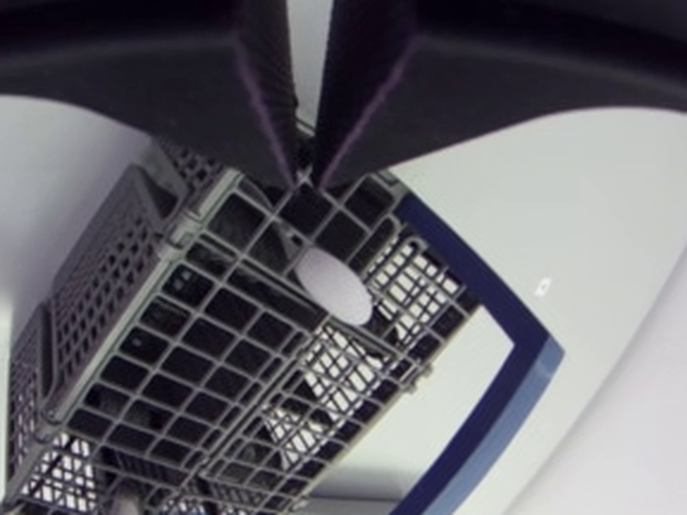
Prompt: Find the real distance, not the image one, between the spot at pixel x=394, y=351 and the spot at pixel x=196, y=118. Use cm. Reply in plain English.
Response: I get 19.5cm.

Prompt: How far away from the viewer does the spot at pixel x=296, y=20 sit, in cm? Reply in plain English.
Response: Around 27.6cm.

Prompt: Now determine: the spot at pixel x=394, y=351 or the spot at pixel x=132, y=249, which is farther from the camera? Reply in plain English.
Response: The spot at pixel x=394, y=351 is farther.

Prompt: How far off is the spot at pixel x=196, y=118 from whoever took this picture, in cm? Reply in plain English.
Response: Depth: 6.4cm.

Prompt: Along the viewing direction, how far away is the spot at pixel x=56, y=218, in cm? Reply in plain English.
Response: The camera is 26.3cm from the spot at pixel x=56, y=218.

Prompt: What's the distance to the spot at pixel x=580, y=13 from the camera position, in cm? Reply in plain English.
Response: Roughly 4.3cm from the viewpoint.

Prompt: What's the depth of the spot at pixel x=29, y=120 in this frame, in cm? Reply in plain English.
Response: It's roughly 23.4cm from the lens.

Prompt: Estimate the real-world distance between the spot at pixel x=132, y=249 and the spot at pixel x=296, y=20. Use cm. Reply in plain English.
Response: Best guess: 15.8cm.

